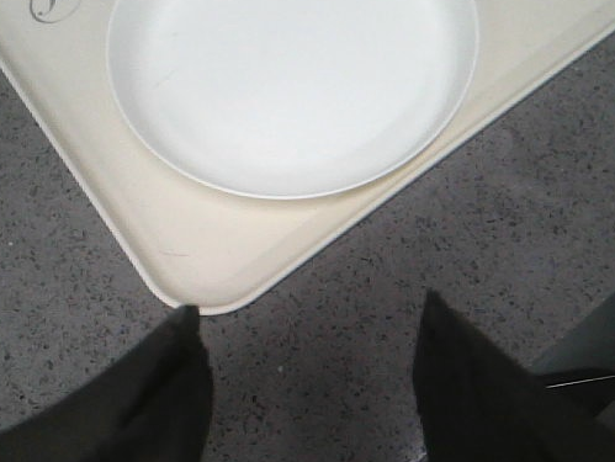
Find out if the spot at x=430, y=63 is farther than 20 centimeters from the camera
yes
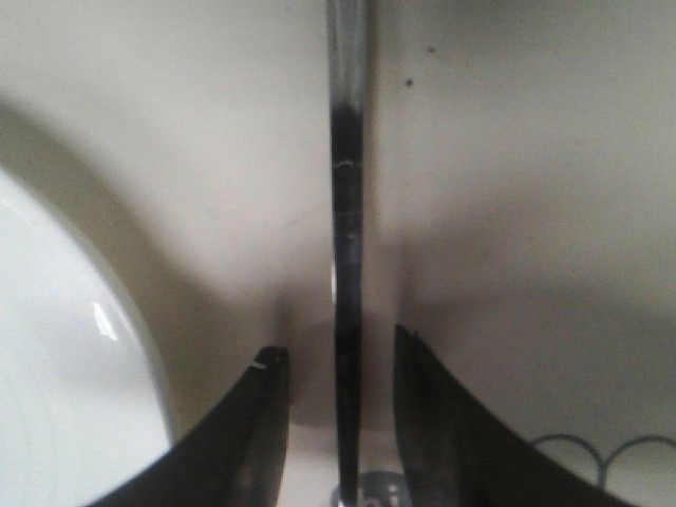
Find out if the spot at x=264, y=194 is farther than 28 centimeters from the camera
no
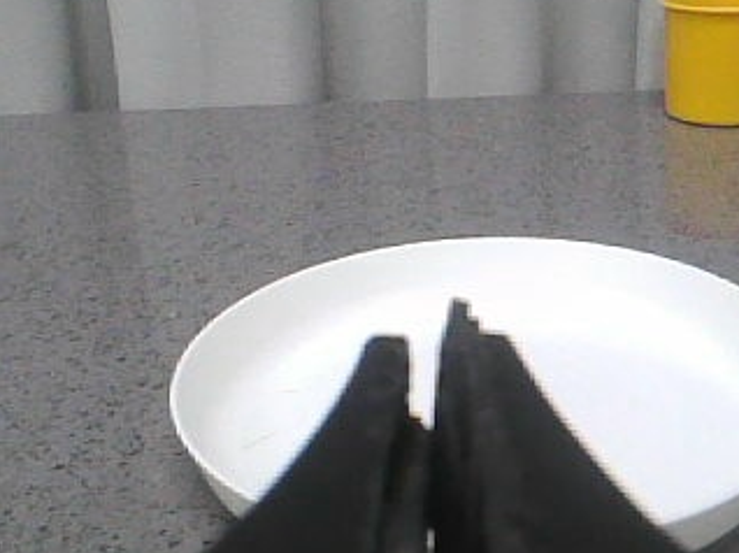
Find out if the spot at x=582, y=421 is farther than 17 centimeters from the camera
yes
